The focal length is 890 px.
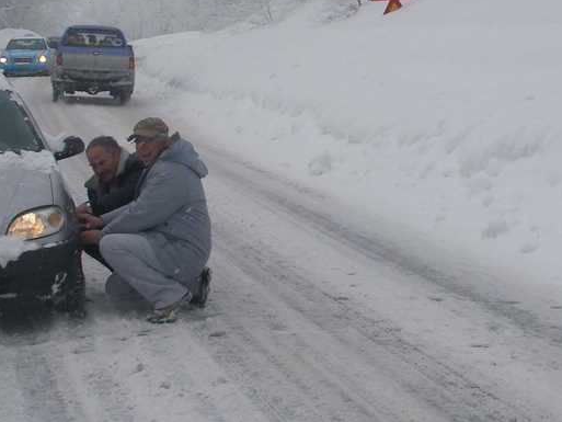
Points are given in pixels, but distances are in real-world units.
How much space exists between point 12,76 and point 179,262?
29.4 metres

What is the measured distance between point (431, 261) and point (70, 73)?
17.0 m

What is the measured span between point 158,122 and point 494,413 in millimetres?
2934

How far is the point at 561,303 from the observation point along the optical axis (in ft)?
21.0

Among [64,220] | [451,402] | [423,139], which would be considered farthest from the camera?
[423,139]

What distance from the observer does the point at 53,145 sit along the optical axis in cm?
725

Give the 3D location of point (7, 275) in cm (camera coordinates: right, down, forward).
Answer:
(-171, 40, 561)

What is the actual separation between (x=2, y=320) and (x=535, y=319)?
362 centimetres

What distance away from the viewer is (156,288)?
20.0ft

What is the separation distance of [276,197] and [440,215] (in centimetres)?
223

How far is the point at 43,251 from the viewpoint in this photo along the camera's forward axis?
5733 millimetres

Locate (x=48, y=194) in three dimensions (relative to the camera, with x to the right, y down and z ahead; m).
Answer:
(-1.57, -0.12, 6.02)

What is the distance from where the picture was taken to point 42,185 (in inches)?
240

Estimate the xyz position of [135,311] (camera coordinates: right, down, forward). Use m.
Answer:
(-1.03, 0.71, 6.36)

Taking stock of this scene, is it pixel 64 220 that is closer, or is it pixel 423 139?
pixel 64 220

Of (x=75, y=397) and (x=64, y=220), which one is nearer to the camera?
(x=75, y=397)

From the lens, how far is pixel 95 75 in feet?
74.5

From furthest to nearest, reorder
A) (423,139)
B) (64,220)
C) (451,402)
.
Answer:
(423,139), (64,220), (451,402)

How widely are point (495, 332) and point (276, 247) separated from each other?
2814 millimetres

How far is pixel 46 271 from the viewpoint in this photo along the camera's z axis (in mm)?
5771

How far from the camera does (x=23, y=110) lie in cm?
729

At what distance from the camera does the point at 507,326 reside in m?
5.92
